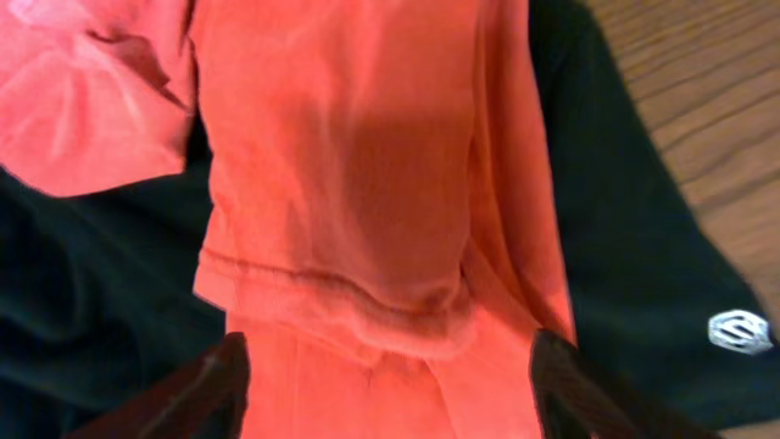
Sideways, where's the black garment near (653, 281) compared to the fingertips (inches)? Round it. Spell it out. -> Four inches right.
Would you say the coral cloth near (380, 270) is less than 2.2 inches from the gripper's fingertips? (yes/no) -> Yes.
